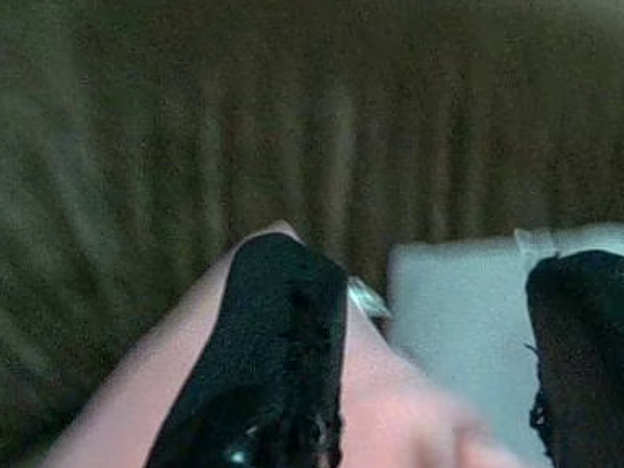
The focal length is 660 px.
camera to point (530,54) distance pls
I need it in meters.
Estimated at 0.449 meters.
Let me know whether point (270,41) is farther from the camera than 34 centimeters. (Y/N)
Y
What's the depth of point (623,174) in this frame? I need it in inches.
It's roughly 16.6 inches from the lens.
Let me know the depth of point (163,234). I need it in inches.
Approximately 20.8 inches.
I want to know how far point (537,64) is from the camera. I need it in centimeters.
Depth: 44.7 centimeters.
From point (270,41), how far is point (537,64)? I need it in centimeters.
Approximately 19.8 centimeters.
